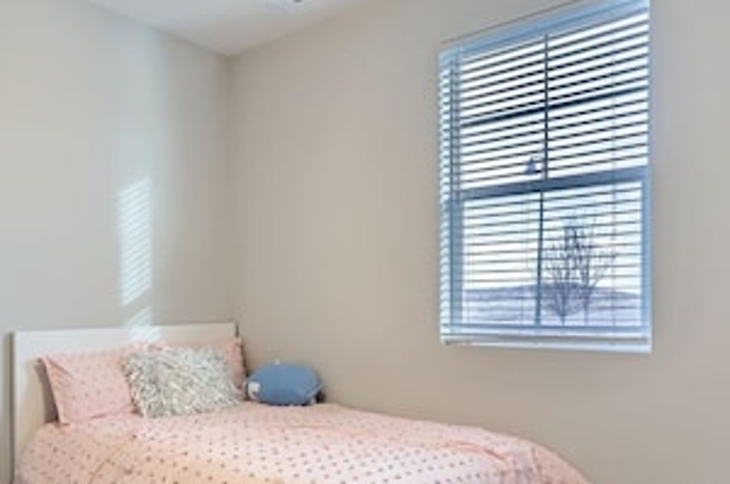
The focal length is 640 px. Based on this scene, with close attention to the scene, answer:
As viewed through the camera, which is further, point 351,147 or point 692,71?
point 351,147

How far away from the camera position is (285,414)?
3018 millimetres

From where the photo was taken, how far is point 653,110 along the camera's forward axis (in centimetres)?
275

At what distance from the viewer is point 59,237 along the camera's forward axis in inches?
117

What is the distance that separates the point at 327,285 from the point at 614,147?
151cm

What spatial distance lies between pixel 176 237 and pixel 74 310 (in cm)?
79

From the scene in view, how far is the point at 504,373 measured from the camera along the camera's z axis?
2950 mm

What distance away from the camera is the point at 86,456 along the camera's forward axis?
93.7 inches

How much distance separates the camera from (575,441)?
2.78 meters

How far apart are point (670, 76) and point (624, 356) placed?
42.1 inches

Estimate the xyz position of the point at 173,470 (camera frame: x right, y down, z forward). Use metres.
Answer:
(-0.66, 0.79, 2.08)

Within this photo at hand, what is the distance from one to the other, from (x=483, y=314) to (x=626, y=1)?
137 centimetres

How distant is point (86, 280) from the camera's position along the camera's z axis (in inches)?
121

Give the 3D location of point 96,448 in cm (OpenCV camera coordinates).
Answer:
(-109, 84, 238)

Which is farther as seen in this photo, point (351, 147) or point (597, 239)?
point (351, 147)

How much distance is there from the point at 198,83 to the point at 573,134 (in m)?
2.12

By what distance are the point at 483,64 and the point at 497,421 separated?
162 centimetres

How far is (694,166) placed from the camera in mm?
2655

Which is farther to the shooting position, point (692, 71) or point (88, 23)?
point (88, 23)

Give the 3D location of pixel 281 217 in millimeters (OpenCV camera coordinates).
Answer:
(-518, -134, 3768)

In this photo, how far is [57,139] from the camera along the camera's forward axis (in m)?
2.99
